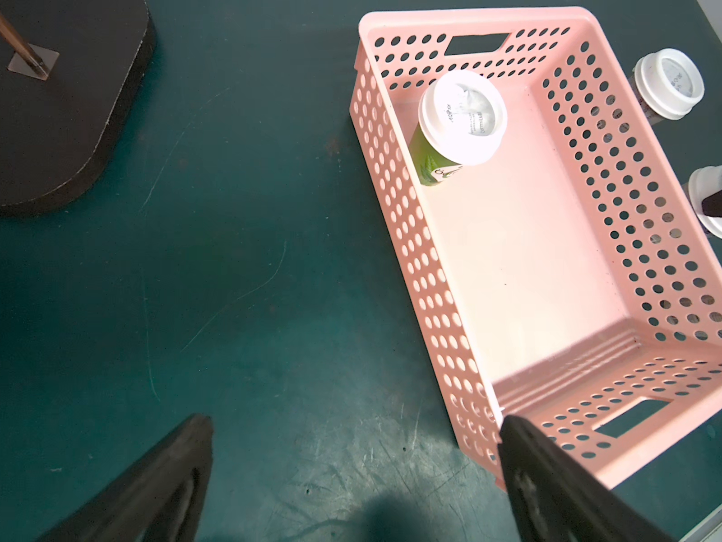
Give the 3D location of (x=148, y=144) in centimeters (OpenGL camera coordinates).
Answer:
(-17.2, 9.6, -24.1)

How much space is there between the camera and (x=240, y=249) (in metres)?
0.24

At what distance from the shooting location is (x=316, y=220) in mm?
263

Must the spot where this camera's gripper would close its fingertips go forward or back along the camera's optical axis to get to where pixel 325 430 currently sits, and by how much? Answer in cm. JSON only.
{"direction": "forward", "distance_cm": 13.5}

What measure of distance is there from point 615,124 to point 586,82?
0.05 metres

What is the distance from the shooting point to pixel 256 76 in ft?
0.91

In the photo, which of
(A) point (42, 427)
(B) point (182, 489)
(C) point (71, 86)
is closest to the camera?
(B) point (182, 489)

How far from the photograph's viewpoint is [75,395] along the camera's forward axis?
0.20 metres

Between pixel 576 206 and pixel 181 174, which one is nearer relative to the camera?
pixel 181 174

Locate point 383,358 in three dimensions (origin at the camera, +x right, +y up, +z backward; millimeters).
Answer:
(19, -67, -253)

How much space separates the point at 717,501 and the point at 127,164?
60.9cm

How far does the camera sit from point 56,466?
0.620 feet

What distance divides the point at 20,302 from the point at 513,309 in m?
0.38

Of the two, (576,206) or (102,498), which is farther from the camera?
(576,206)

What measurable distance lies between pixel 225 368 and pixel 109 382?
0.07 metres

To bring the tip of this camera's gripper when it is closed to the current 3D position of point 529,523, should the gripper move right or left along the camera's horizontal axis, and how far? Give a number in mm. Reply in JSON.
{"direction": "right", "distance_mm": 44}

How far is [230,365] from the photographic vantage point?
0.22 metres

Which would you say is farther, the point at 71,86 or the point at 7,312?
the point at 71,86

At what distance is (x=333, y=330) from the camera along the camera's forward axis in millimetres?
248

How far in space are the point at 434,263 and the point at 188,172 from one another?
207 mm

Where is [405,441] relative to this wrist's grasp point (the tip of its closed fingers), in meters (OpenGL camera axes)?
(0.036, -0.078, -0.148)

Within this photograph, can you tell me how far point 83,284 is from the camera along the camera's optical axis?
211 millimetres

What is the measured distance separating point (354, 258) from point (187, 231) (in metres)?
0.13

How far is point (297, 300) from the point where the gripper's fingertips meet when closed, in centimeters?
16.0

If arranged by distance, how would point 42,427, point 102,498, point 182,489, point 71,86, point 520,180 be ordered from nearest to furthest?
point 102,498 < point 182,489 < point 42,427 < point 71,86 < point 520,180

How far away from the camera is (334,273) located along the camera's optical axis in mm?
257

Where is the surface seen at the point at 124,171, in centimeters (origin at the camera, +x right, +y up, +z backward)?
(-18.5, 7.3, -23.3)
